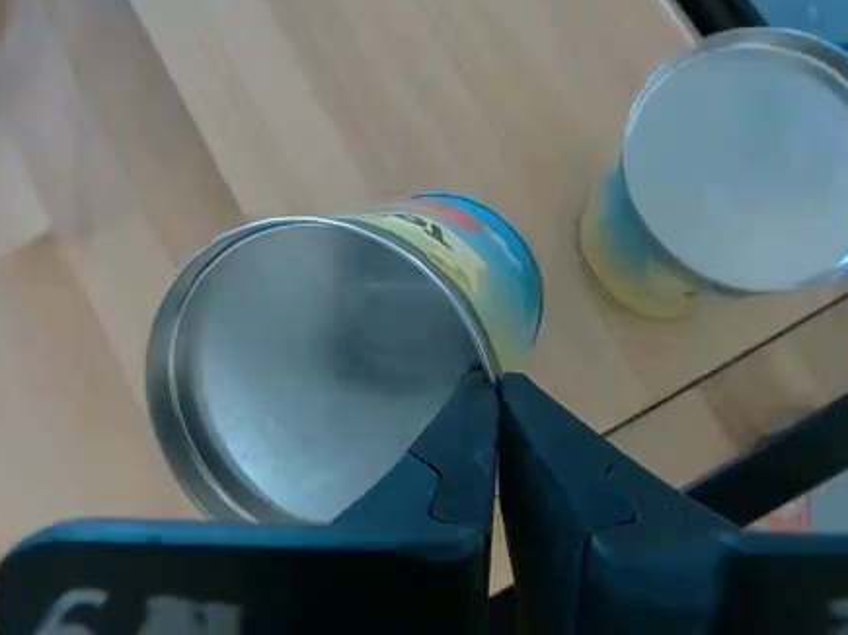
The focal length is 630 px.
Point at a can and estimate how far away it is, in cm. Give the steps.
Position in the image: (745, 203)
Edge pixels: (707, 39), (766, 292)
Span in pixels = sqrt((766 - 707)^2 + (292 - 39)^2) = 260 px
Actual span: about 6.7 cm
Depth = focal length * actual span / span in pixels = 630 * 6.7 / 260 = 16.2 cm
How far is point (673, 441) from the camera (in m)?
0.285
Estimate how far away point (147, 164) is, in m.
0.332
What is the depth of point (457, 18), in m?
0.276
